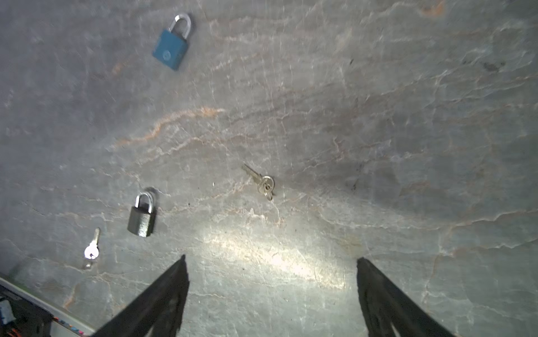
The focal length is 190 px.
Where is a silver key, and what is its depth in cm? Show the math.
Location: (264, 180)
Endpoints: (242, 165), (272, 190)
Size in the image = sqrt((272 - 242)^2 + (190 - 165)^2) = 39 px
Real size ≈ 4.2 cm
Distance = focal length * real size / size in the image = 190 * 4.2 / 39 = 20.5 cm
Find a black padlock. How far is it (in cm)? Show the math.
Location: (143, 214)
Endpoints: (130, 211), (155, 216)
Size in the image = sqrt((155 - 130)^2 + (216 - 211)^2) = 25 px
Real size ≈ 3.2 cm
Distance = focal length * real size / size in the image = 190 * 3.2 / 25 = 24.3 cm
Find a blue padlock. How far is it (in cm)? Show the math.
Location: (171, 48)
Endpoints: (161, 33), (187, 45)
Size in the image = sqrt((187 - 161)^2 + (45 - 33)^2) = 29 px
Real size ≈ 3.6 cm
Distance = focal length * real size / size in the image = 190 * 3.6 / 29 = 23.6 cm
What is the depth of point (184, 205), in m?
0.232
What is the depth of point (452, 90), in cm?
16.3
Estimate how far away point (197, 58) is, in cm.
23.4
